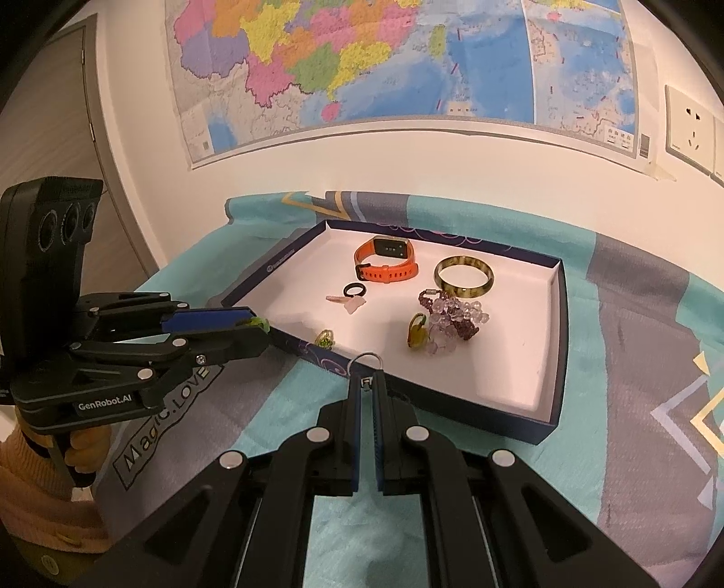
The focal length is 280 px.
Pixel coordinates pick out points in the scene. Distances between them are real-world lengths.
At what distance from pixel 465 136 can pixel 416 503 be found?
0.36 meters

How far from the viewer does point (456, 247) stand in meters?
0.29

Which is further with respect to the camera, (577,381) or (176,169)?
(176,169)

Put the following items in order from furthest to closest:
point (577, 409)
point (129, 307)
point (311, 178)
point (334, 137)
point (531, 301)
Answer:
point (311, 178) → point (334, 137) → point (531, 301) → point (577, 409) → point (129, 307)

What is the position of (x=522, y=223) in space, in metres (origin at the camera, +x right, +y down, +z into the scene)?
(0.192, -0.108, 0.283)

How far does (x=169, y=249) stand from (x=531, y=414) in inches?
55.89

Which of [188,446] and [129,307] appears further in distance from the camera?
[188,446]

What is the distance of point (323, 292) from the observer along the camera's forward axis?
28.6cm

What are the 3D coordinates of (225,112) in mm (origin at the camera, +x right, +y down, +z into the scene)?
(-285, -412, 407)

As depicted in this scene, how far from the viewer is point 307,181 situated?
43.5 centimetres

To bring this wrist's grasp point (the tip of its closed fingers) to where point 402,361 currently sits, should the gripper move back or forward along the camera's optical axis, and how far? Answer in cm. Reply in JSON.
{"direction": "forward", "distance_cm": 8.0}

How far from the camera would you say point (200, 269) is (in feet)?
1.26

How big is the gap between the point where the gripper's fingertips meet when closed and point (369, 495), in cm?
7.3

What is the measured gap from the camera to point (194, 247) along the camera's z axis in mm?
466

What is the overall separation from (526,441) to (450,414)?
5.6 centimetres

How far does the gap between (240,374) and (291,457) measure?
178 millimetres

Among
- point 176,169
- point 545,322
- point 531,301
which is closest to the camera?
point 545,322

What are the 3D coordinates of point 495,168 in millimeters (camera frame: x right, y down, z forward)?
(159, -175, 276)

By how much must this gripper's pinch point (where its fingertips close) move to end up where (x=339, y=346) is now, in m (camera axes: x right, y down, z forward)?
(-0.021, -0.008, 0.100)

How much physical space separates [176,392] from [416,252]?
0.30m

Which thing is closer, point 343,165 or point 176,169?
point 343,165

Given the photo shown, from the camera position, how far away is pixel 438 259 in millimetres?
295

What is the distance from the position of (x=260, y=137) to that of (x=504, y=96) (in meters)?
0.41

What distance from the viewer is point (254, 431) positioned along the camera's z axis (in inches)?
7.12

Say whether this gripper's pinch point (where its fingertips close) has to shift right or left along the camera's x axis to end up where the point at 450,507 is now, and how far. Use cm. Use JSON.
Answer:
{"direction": "right", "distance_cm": 1.9}

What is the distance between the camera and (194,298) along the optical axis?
1.059 ft

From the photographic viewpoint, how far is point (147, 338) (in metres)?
0.22
